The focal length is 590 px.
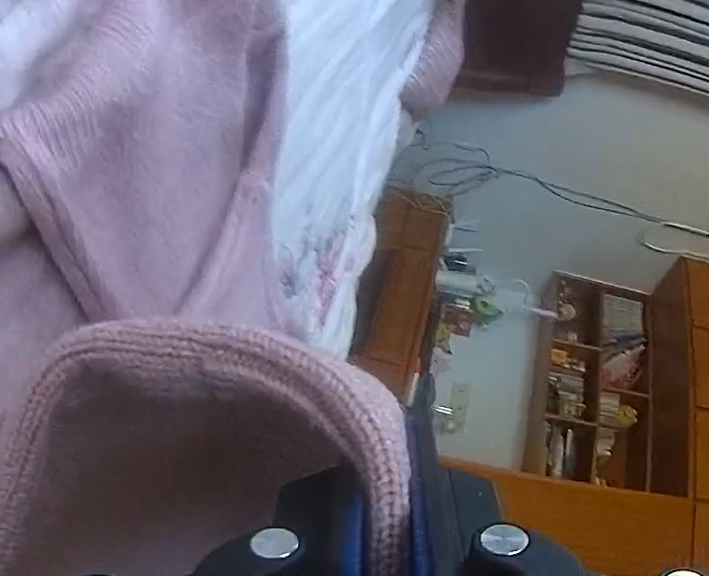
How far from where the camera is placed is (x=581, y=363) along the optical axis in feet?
8.997

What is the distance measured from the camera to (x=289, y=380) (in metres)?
0.102

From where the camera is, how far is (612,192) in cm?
242.6

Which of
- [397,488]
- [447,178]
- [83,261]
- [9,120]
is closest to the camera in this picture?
[397,488]

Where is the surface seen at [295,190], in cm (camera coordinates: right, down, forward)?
(-5.1, -8.4, 50.2)

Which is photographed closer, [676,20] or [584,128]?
[676,20]

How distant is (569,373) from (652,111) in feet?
4.319

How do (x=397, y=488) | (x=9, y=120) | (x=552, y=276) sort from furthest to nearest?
(x=552, y=276) > (x=9, y=120) > (x=397, y=488)

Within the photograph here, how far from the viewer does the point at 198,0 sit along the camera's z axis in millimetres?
224

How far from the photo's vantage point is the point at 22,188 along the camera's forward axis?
6.61 inches

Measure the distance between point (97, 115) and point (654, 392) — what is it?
2854 millimetres

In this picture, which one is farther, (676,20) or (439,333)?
(439,333)

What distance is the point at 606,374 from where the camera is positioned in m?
2.684

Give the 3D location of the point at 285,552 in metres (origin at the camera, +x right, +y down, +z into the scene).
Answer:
(-0.010, 0.037, 0.076)

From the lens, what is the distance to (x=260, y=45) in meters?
0.308

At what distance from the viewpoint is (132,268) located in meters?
0.255

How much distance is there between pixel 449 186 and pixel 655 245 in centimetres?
107.0

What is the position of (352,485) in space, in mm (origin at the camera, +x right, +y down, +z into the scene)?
(-1, 33, 93)

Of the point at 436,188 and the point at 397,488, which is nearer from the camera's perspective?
the point at 397,488

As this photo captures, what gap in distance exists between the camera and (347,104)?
22.66 inches

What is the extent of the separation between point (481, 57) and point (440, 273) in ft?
3.253

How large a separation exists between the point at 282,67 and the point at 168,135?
111 mm

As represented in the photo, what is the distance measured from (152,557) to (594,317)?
3029mm
